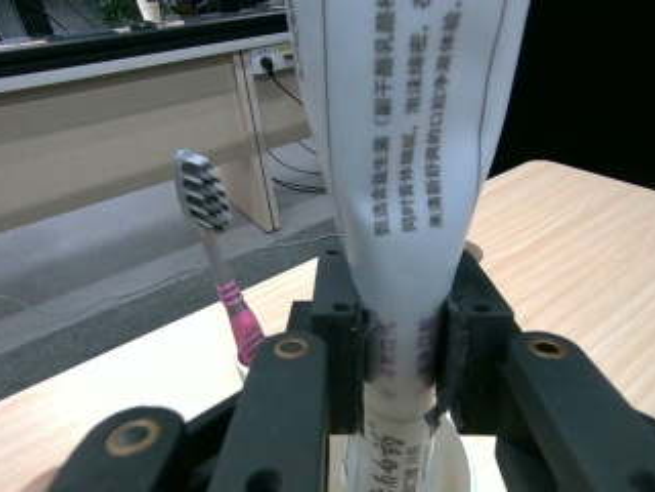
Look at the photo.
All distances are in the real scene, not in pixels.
* **the spot at pixel 127,226 distance from the spot at pixel 62,19:** 81.3 cm
* **nearer to lens (the spot at pixel 62,19 / the spot at pixel 207,175):** The spot at pixel 207,175
* **lens-to-spot at pixel 127,226 distance:** 195.6 cm
